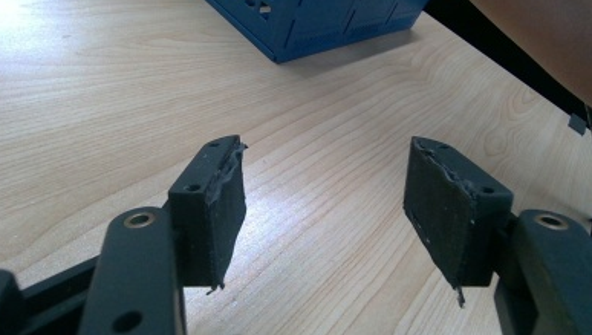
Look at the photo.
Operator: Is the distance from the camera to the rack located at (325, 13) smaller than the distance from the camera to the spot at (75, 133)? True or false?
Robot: false
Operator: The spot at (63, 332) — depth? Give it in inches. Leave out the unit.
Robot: 2.5
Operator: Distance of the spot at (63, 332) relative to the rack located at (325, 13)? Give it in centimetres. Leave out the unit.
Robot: 26.9
